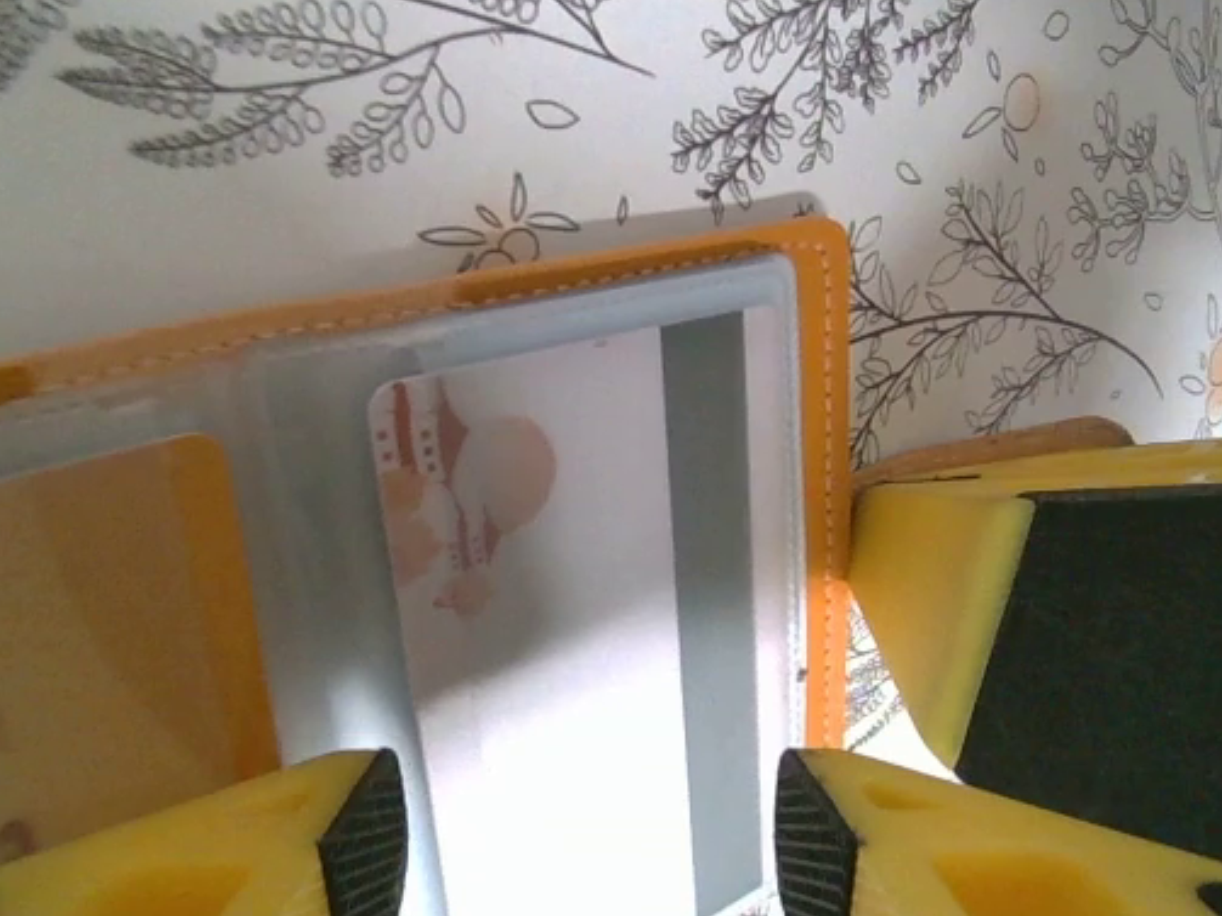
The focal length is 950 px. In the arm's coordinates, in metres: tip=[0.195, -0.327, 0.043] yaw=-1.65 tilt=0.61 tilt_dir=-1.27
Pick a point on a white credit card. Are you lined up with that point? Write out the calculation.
White credit card: pixel (564, 594)
Going straight down, the gripper lands at: (503, 717)
Offset right in the image ≈ 0.008 m
Offset up in the image ≈ 0.014 m
Image right, in the arm's axes = (cos(yaw), sin(yaw)) = (cos(-1.65), sin(-1.65)) = (-0.079, -0.997)
Image up, in the arm's axes = (-sin(yaw), cos(yaw)) = (0.997, -0.079)
Move = offset right × image right + offset up × image up = 0.008 × (-0.079, -0.997) + 0.014 × (0.997, -0.079) = (0.013, -0.009) m
Goal = tip + move = (0.195, -0.327) + (0.013, -0.009) = (0.208, -0.336) m
Distance to move = √(0.013² + (-0.009)²) = 0.016 m
Lined up (within 0.02 m)? 0.016 < 0.02, so yes
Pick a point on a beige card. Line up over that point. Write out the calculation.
Beige card: pixel (8, 640)
Going straight down, the gripper lands at: (503, 717)
Offset right in the image ≈ -0.047 m
Offset up in the image ≈ 0.022 m
Image right, in the arm's axes = (cos(yaw), sin(yaw)) = (cos(-1.65), sin(-1.65)) = (-0.079, -0.997)
Image up, in the arm's axes = (-sin(yaw), cos(yaw)) = (0.997, -0.079)
Move = offset right × image right + offset up × image up = -0.047 × (-0.079, -0.997) + 0.022 × (0.997, -0.079) = (0.026, 0.045) m
Goal = tip + move = (0.195, -0.327) + (0.026, 0.045) = (0.221, -0.282) m
Distance to move = √(0.026² + 0.045²) = 0.052 m
Lined up already (within 0.02 m)? 0.052 ≥ 0.02, so no
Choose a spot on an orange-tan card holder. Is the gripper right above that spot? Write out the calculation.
Orange-tan card holder: pixel (829, 472)
Going straight down, the gripper lands at: (503, 717)
Offset right in the image ≈ 0.056 m
Offset up in the image ≈ 0.019 m
Image right, in the arm's axes = (cos(yaw), sin(yaw)) = (cos(-1.65), sin(-1.65)) = (-0.079, -0.997)
Image up, in the arm's axes = (-sin(yaw), cos(yaw)) = (0.997, -0.079)
Move = offset right × image right + offset up × image up = 0.056 × (-0.079, -0.997) + 0.019 × (0.997, -0.079) = (0.015, -0.057) m
Goal = tip + move = (0.195, -0.327) + (0.015, -0.057) = (0.210, -0.384) m
Distance to move = √(0.015² + (-0.057)²) = 0.059 m
Lined up (within 0.02 m)? 0.059 ≥ 0.02, so no
